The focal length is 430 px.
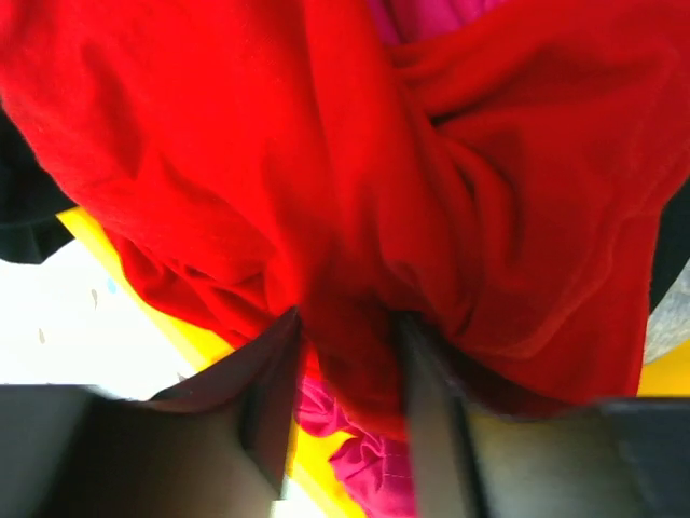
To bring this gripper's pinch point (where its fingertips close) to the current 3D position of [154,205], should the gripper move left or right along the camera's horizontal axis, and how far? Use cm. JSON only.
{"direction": "left", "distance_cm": 6.9}

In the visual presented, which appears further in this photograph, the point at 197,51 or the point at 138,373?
the point at 138,373

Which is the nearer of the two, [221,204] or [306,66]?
[306,66]

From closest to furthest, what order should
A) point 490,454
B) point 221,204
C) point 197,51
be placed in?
1. point 490,454
2. point 197,51
3. point 221,204

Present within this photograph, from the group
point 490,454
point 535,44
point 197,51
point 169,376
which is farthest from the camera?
point 169,376

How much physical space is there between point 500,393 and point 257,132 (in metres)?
0.088

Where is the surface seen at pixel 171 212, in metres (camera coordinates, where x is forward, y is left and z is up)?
(0.148, 0.064, 0.019)

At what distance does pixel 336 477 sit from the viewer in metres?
0.185

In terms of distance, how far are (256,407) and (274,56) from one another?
84 millimetres

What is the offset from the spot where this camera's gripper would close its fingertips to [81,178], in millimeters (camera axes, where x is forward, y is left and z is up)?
(3, 97, 50)

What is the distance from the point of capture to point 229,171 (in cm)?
12.9

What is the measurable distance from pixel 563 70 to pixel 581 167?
0.023 m

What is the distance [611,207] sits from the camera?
0.105 m

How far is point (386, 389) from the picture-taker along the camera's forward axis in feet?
0.448

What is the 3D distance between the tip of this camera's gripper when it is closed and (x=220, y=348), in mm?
88

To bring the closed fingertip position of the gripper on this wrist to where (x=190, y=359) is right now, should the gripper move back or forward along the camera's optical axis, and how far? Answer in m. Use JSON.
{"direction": "forward", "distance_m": 0.056}

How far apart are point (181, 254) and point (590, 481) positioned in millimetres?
153

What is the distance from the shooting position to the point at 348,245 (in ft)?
0.393

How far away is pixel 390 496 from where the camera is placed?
158 millimetres

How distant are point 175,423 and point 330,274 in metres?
0.085

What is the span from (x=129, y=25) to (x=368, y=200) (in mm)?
86

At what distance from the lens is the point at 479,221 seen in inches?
4.45

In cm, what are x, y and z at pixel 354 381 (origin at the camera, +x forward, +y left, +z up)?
(13.5, 0.0, -3.7)

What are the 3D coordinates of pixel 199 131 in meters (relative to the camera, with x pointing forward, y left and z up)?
(0.128, 0.047, 0.041)

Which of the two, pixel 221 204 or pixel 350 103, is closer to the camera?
pixel 350 103

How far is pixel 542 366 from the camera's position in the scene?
126mm

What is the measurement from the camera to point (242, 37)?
4.13 inches
